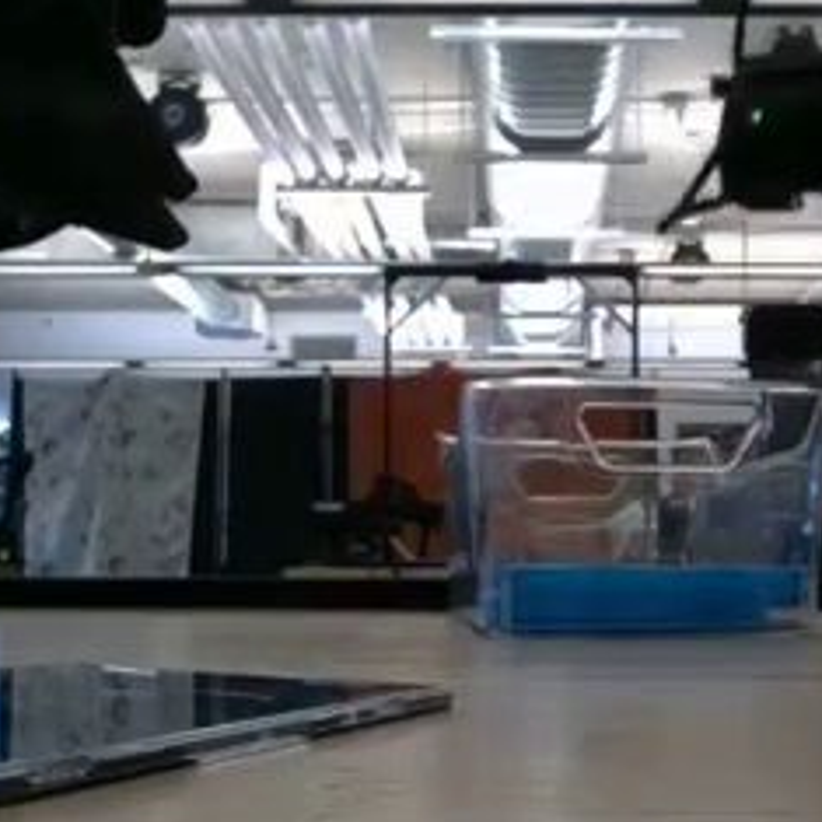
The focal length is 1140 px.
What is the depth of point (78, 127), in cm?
38.9
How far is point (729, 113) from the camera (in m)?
0.564
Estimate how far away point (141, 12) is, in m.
0.469
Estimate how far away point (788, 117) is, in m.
0.547
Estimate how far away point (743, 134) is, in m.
0.560
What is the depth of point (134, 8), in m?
0.465
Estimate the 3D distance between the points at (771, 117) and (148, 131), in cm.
29.6
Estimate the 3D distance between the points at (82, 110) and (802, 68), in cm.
34.6
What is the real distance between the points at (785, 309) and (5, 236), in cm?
34.8
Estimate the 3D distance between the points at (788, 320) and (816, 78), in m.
0.120
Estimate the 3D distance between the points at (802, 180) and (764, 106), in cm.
4.0
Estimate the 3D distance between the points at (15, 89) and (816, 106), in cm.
34.9
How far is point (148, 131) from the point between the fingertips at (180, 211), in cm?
3.0
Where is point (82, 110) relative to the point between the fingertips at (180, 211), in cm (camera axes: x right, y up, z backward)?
-2.5, 3.0, 2.7
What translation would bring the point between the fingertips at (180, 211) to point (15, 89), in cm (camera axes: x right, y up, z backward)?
-4.5, 3.5, 3.4
